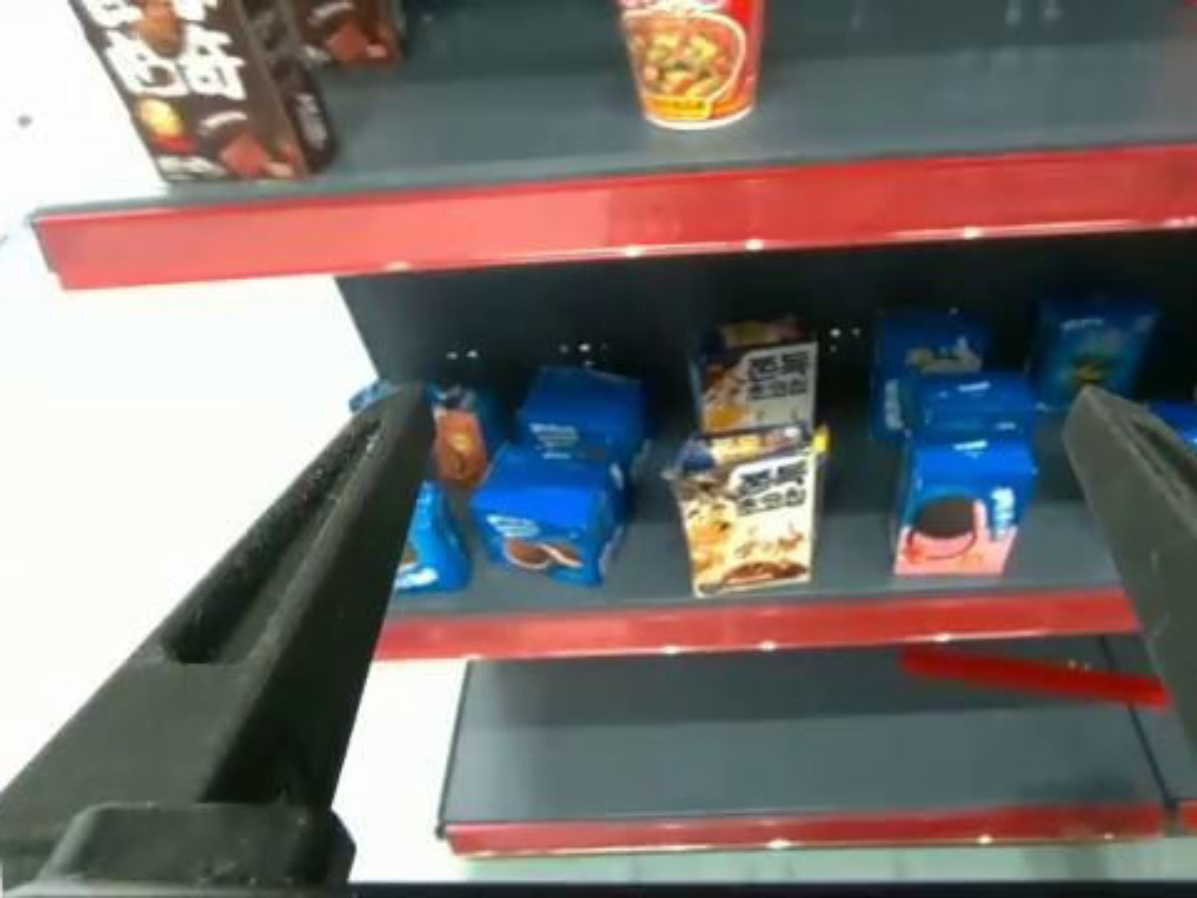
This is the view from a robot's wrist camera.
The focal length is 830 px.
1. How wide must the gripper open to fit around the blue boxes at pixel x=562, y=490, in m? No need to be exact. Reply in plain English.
The estimated width of the blue boxes at pixel x=562, y=490 is 0.13 m.
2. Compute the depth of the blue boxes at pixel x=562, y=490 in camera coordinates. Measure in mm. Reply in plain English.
The estimated depth of the blue boxes at pixel x=562, y=490 from the camera is 711 mm.
